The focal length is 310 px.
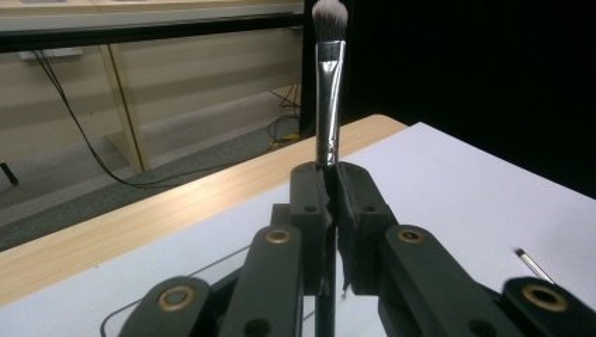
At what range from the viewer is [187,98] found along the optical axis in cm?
149.9

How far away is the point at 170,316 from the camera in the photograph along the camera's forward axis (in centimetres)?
5.2

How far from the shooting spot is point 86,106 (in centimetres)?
119.1

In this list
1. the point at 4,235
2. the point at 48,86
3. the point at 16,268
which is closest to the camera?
the point at 16,268

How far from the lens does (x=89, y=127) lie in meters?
1.232

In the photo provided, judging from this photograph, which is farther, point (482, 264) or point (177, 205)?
point (177, 205)

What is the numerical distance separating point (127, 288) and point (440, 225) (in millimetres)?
365

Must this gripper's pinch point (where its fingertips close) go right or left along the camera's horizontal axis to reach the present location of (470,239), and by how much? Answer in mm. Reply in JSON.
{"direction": "right", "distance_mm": 204}

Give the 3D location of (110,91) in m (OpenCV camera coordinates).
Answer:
(-0.765, -0.313, 1.232)

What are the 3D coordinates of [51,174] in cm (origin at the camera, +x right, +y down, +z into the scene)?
(-116.7, 2.9, 142.7)

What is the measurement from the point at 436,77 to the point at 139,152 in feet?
4.361

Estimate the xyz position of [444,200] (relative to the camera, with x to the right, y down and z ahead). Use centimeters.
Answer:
(21.0, 4.5, 43.6)

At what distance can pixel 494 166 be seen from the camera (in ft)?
1.699

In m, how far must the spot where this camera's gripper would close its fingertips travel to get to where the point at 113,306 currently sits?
0.267

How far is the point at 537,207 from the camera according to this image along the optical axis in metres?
0.436

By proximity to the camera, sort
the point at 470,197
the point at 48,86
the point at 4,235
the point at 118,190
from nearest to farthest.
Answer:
the point at 470,197 < the point at 48,86 < the point at 4,235 < the point at 118,190

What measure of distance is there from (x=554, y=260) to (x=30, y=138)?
4.937 ft

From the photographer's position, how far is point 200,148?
1725mm

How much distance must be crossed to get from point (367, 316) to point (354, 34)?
134.0 centimetres

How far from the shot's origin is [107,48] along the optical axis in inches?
45.61

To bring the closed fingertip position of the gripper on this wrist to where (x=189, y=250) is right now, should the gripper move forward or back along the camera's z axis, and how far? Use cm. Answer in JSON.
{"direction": "forward", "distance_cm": 21.8}

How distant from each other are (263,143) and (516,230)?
153.5cm

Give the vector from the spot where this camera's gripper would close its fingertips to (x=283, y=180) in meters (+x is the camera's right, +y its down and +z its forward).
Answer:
(-0.034, 0.011, 0.367)

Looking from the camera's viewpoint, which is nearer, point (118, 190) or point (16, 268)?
point (16, 268)

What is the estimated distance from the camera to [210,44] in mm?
1448

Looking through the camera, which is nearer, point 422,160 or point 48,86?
point 422,160

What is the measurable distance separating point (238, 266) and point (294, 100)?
2.009m
